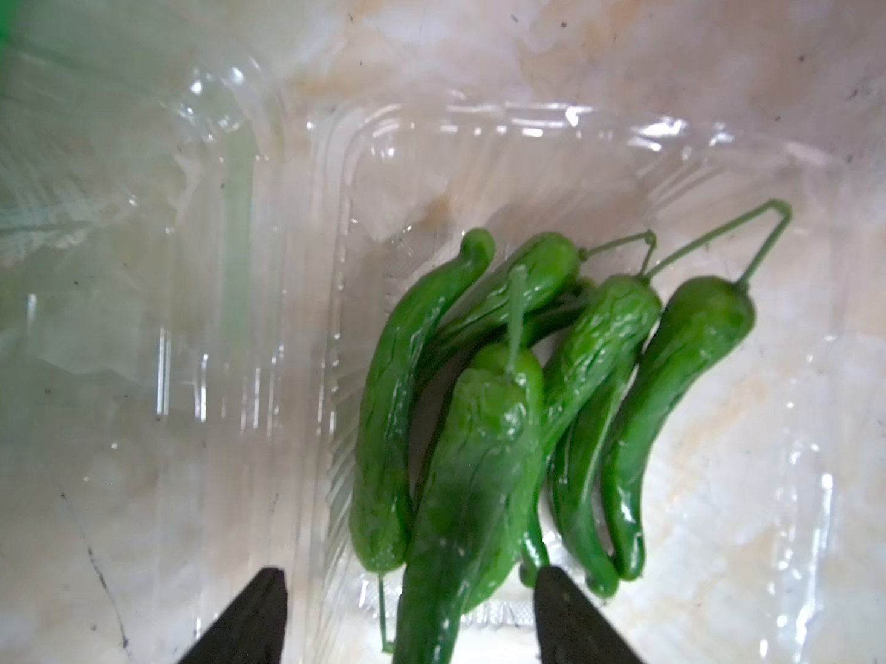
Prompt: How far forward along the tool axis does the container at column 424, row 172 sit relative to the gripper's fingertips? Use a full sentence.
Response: Only counting the approach direction, the container at column 424, row 172 is forward of the fingertip plane by 9.5 cm.

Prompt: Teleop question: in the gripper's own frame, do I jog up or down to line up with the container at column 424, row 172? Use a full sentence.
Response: In the gripper's own frame, the vertical direction toward the container at column 424, row 172 is up.

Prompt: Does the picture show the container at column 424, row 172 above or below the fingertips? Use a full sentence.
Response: The container at column 424, row 172 appears above the fingertips in the picture.

